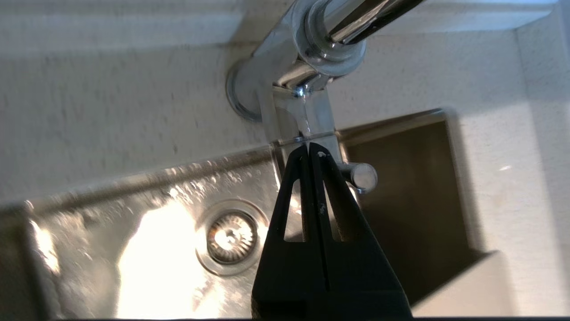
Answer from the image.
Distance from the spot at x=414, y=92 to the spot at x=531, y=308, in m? 0.351 meters.
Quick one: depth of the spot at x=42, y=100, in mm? 208 millimeters.
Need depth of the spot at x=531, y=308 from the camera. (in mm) 408 millimeters.
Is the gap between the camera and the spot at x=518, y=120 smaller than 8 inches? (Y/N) N.
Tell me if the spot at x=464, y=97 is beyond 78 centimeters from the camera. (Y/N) N.
